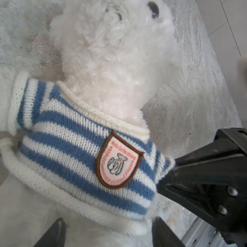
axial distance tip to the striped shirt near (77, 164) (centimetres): 2.6
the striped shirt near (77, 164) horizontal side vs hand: left
